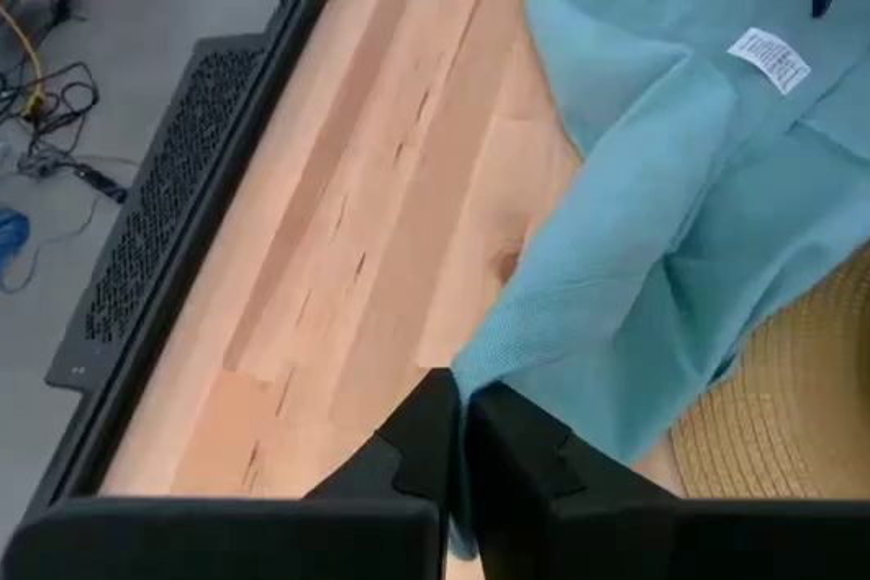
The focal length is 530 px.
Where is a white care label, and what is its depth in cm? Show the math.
Pixel: (757, 48)
Opposite edges: (743, 36), (800, 81)
Size in the image = sqrt((800 - 743)^2 + (81 - 36)^2) = 73 px
True size: about 4.2 cm
Depth = focal length * true size / size in the image = 530 * 4.2 / 73 = 30.5 cm
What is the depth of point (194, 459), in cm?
33.6
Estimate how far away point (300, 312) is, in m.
0.35
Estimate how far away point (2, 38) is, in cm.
223.0
